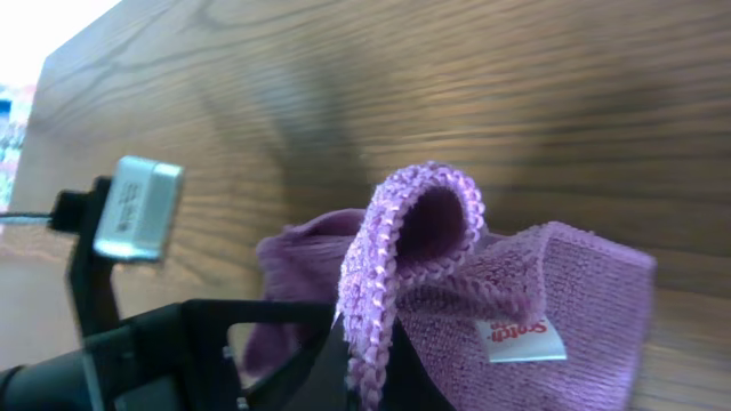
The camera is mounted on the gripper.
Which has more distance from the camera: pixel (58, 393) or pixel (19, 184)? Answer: Pixel (19, 184).
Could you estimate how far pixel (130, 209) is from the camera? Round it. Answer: 14 centimeters.
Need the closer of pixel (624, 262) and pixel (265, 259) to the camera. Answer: Pixel (624, 262).
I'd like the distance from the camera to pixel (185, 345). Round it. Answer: 13 centimeters.
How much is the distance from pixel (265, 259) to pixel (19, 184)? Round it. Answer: 64 centimeters.
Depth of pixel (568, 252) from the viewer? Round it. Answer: 13 centimeters.
